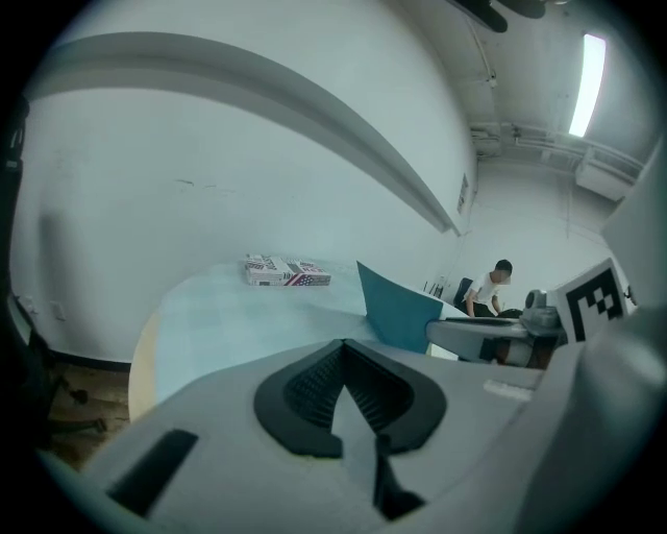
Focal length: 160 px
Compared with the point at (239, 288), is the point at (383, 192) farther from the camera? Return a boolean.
True
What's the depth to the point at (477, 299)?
1.52 meters.
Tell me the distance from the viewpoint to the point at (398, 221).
1.26 meters.
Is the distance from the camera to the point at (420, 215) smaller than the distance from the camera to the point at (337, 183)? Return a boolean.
False
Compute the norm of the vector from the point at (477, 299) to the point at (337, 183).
2.08 meters.
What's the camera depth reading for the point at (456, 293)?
1.93 meters.
